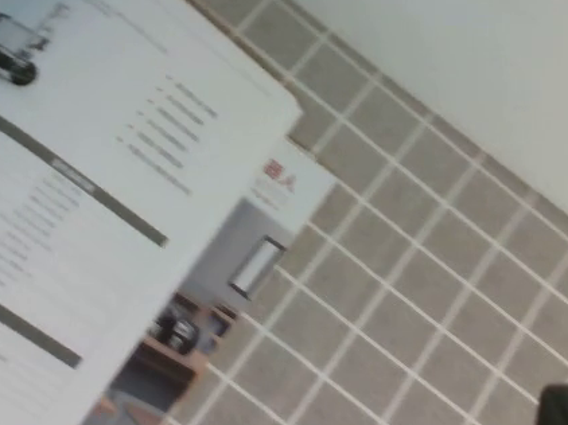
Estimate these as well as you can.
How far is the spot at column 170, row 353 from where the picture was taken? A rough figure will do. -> The range from the camera to the spot at column 170, row 353 is 19 in.
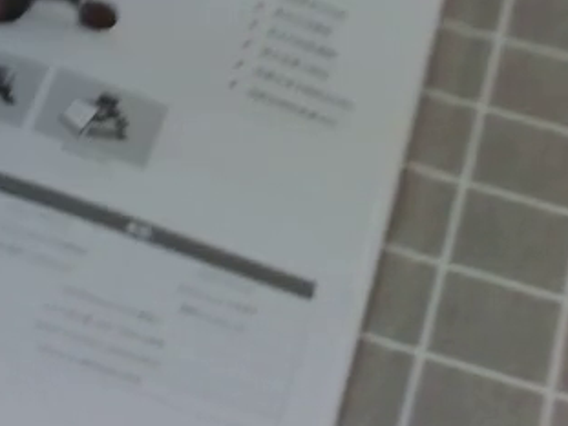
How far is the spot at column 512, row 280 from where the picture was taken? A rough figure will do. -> The range from the camera to the spot at column 512, row 280 is 17 in.
